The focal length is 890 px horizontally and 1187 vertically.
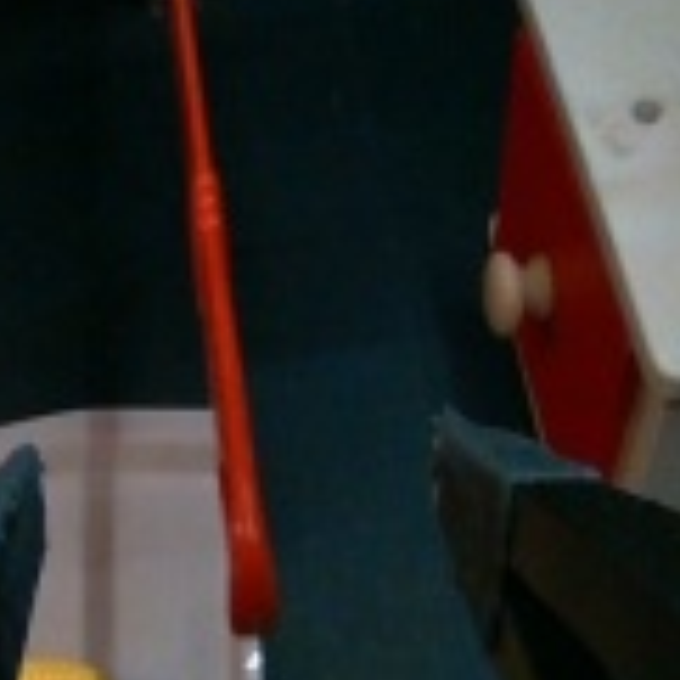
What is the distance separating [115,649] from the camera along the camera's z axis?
34.0 cm

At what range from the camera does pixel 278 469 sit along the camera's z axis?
0.380 m

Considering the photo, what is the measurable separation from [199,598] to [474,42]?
0.969 feet

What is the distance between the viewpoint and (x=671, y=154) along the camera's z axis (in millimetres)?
304

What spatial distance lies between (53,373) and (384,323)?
15.7cm

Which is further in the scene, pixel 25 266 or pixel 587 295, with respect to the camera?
pixel 25 266

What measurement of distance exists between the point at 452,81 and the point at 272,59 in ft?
0.336

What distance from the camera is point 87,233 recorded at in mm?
451

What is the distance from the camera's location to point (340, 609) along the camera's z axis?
13.66 inches

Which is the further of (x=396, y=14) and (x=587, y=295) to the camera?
(x=396, y=14)

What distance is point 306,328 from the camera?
41.7 cm

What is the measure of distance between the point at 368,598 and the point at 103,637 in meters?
0.105

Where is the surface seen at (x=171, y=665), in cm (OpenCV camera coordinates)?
(-6.6, 9.5, 33.7)

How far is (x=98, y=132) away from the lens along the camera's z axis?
1.613ft

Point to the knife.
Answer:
(210,221)

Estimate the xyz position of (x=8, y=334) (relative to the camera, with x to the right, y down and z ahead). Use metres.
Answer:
(-0.163, -0.002, 0.418)

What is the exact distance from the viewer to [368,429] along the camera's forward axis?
389mm
